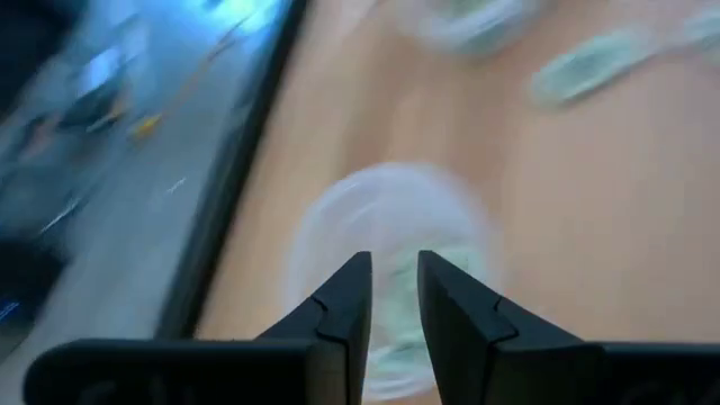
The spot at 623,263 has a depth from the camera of 19.4 cm.
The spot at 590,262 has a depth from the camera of 20.2 cm.
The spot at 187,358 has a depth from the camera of 3.5 cm.
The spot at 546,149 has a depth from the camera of 23.5 cm.
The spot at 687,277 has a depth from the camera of 17.9 cm.
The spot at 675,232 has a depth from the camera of 18.8 cm.
